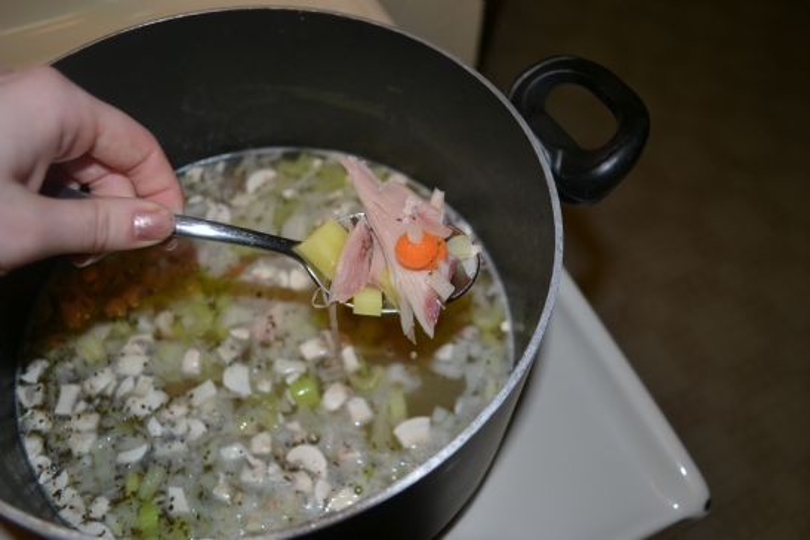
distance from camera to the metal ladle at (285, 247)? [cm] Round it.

46 centimeters

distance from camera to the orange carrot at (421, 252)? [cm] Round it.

45 centimeters

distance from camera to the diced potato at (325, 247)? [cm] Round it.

46 centimeters

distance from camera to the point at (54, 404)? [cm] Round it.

49 centimeters

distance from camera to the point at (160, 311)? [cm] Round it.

51 centimeters

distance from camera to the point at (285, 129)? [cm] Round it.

56 centimeters

